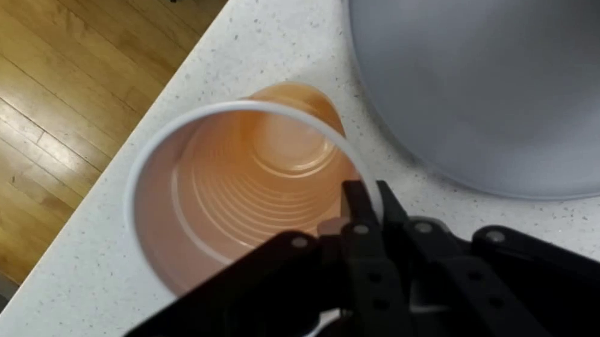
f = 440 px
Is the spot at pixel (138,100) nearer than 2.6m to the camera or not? yes
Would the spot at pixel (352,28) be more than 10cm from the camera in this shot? yes
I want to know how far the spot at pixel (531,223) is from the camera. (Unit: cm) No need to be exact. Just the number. 32
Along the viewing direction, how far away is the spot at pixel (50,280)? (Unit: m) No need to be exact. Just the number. 0.37
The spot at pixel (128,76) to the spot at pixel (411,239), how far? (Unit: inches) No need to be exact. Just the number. 48
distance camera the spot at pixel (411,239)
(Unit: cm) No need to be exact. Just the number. 12
